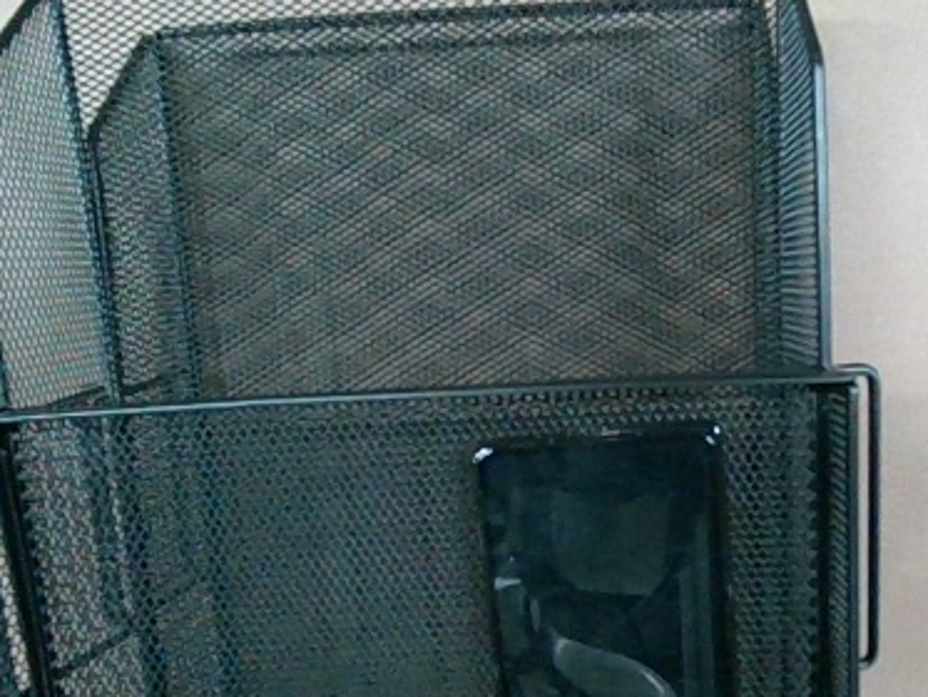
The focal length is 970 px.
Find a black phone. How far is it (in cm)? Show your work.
Pixel: (605, 523)
Edges: (502, 694), (733, 675)
Span in the image = sqrt((733 - 502)^2 + (694 - 675)^2) = 232 px
True span ≈ 6.7 cm
Distance = focal length * true span / span in the image = 970 * 6.7 / 232 = 28.0 cm
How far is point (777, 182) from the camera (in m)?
0.351
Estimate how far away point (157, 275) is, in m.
0.376
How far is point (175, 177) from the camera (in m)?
0.387
